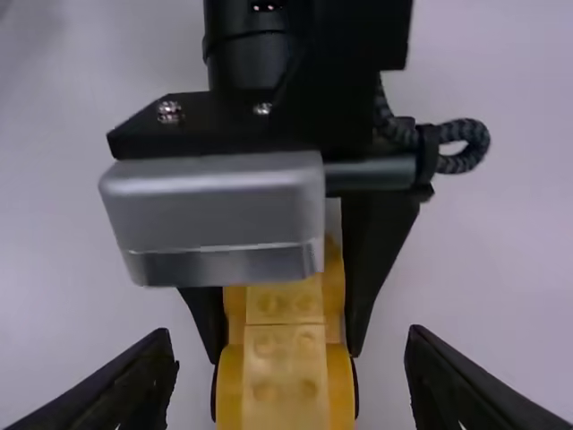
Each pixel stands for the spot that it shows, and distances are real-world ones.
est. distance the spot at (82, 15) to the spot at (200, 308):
0.272 meters
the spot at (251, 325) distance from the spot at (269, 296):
0.014 meters
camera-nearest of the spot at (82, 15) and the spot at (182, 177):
The spot at (182, 177)
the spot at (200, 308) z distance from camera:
0.146 meters
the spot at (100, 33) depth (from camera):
0.270 meters
